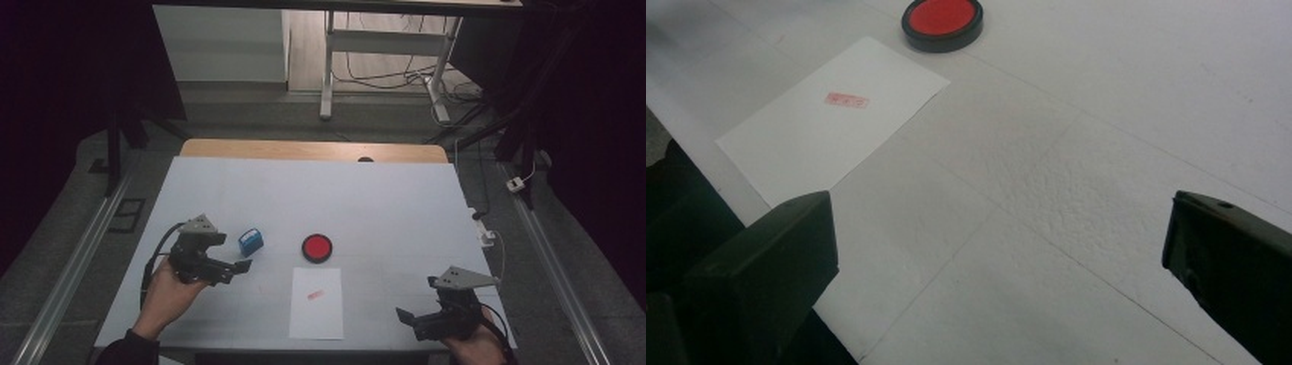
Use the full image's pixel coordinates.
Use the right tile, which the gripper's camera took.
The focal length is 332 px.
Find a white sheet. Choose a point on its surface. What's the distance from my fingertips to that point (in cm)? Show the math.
Where the fingertips would meet: pixel (994, 201), depth ≈ 11.2 cm
White sheet: pixel (829, 121), depth ≈ 24.2 cm
Forward = object depth - fingertip depth = 24.2 - 11.2 = 13.0 cm
Right of the fingertips ≈ -11.1 cm
Down from the fingertips ≈ -5.1 cm
Total distance = √(forward² + right² + down²) = √(13.0² + (-11.1)² + (-5.1)²) = 17.8 cm
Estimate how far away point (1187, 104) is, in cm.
21.8
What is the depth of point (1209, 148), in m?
0.200
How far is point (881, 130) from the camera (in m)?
0.233
